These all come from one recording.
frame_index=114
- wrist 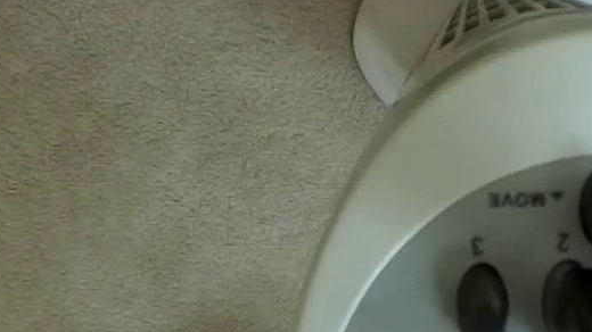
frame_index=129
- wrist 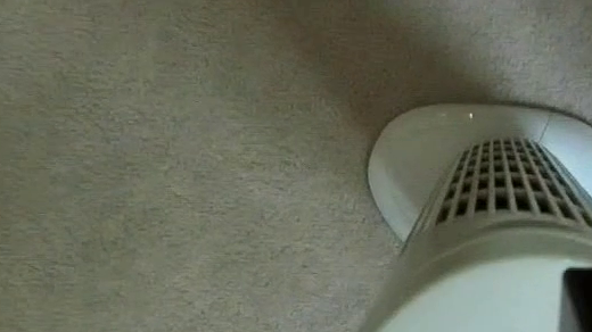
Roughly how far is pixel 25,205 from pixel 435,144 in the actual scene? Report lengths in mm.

approx. 485 mm

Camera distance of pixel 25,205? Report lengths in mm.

approx. 1046 mm

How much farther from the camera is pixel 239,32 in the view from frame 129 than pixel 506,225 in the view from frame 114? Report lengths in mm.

815 mm

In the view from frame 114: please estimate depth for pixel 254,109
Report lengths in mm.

approx. 929 mm

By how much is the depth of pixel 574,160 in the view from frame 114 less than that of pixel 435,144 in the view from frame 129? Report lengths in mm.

768 mm

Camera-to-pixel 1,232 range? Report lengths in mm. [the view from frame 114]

approx. 1016 mm

